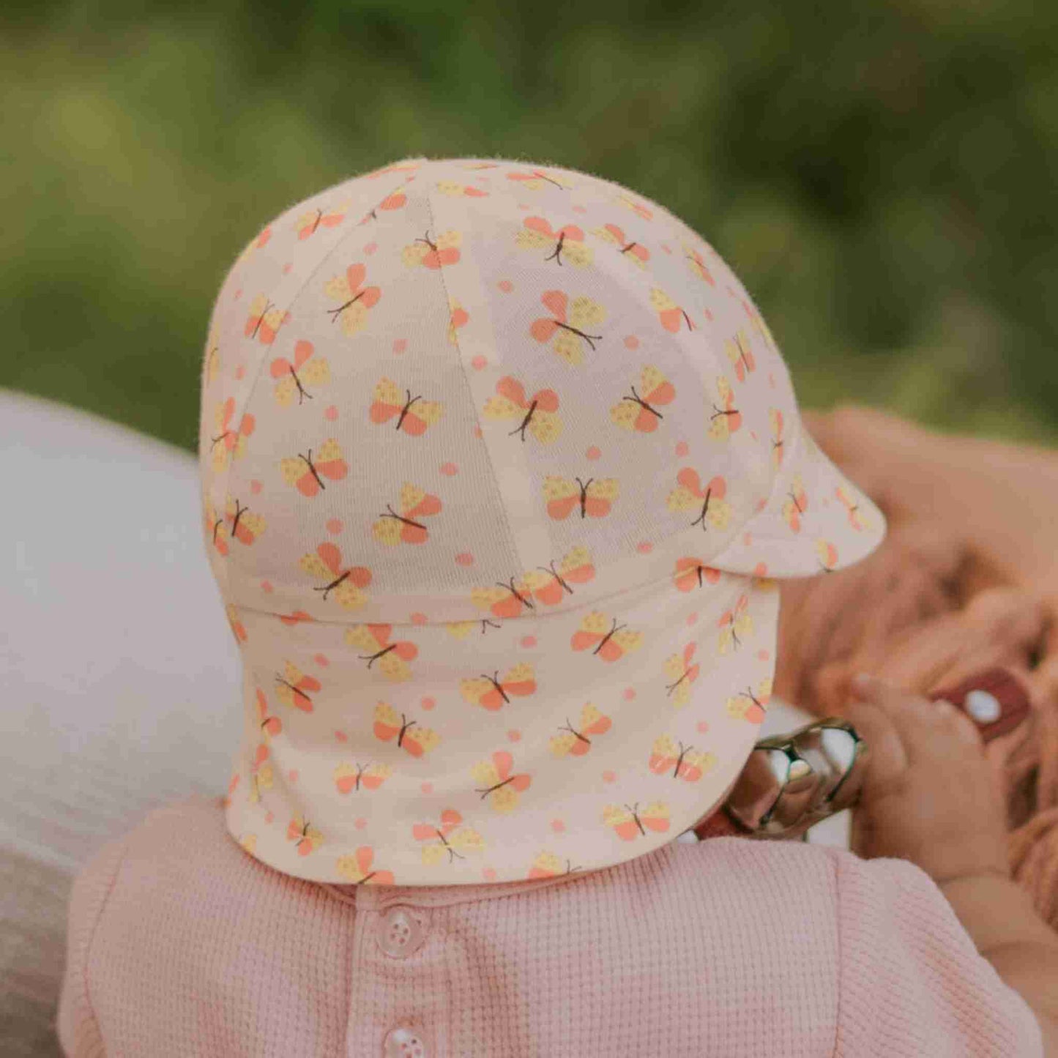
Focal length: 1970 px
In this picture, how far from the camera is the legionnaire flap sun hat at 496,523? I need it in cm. 49.3 cm
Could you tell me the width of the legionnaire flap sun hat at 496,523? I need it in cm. 17.5 cm
